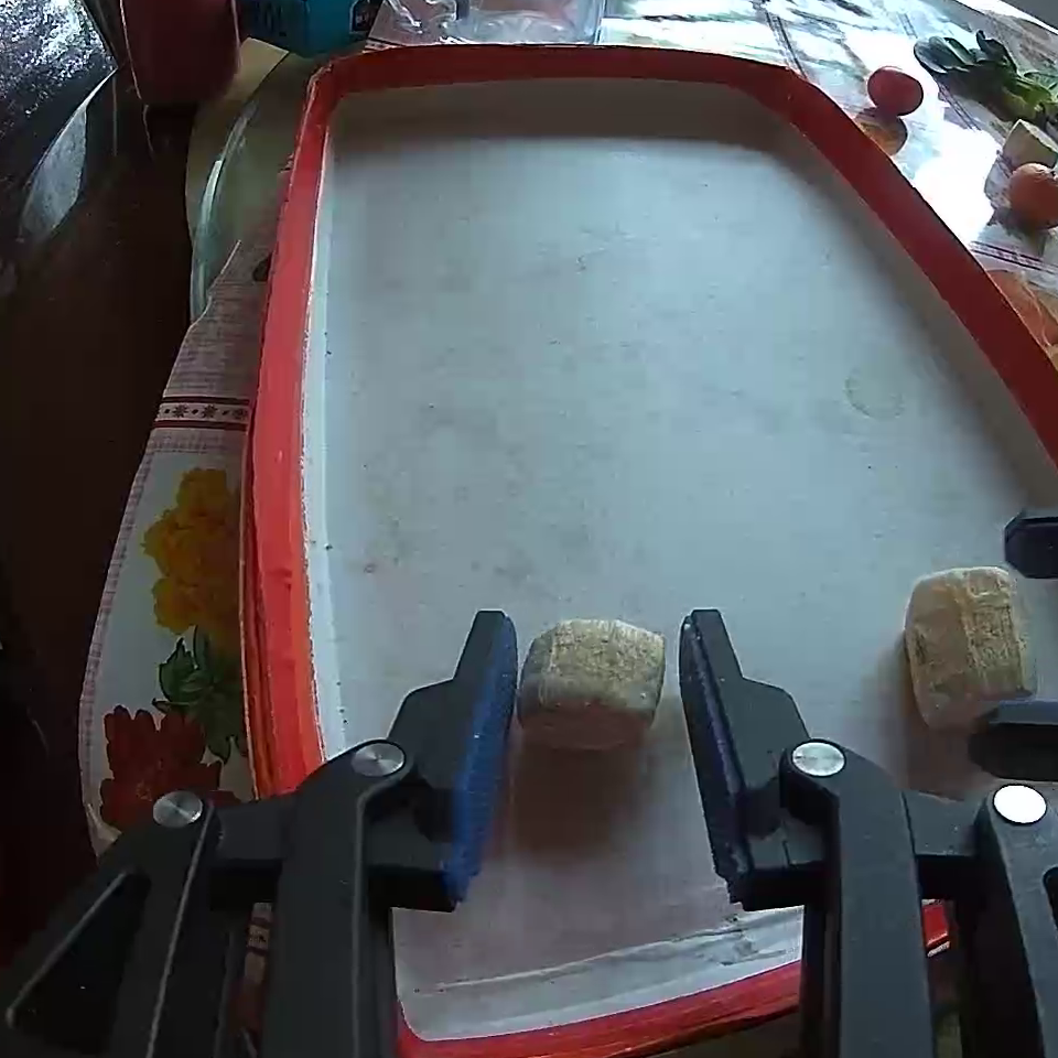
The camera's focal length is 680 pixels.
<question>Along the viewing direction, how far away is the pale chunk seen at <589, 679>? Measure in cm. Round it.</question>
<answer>11</answer>
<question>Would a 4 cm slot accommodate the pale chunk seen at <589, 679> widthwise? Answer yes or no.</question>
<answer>Yes</answer>
